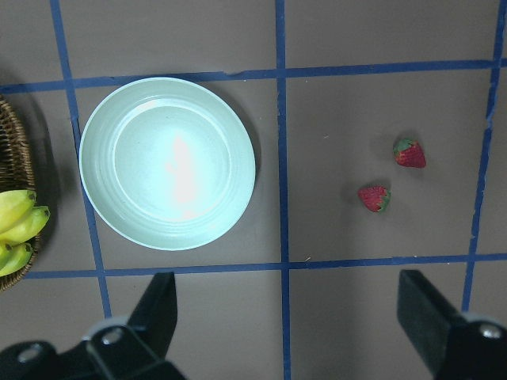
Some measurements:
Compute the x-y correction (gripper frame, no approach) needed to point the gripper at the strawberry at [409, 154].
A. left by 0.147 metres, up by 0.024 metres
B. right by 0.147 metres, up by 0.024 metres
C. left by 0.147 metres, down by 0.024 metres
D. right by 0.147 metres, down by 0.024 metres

B. right by 0.147 metres, up by 0.024 metres

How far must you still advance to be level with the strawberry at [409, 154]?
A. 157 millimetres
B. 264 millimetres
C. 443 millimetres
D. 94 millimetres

B. 264 millimetres

